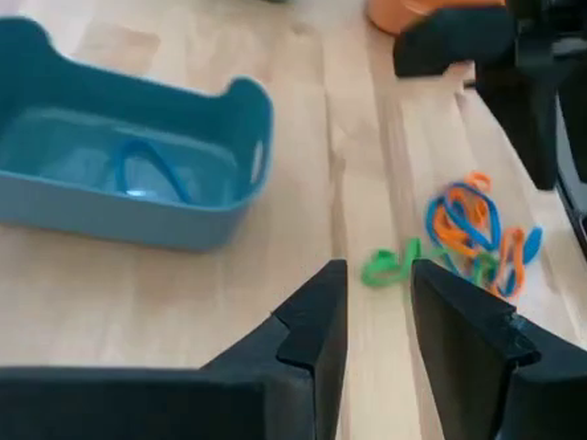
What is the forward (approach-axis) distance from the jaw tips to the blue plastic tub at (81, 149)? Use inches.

6.2

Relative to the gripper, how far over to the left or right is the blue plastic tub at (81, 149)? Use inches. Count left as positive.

6.6

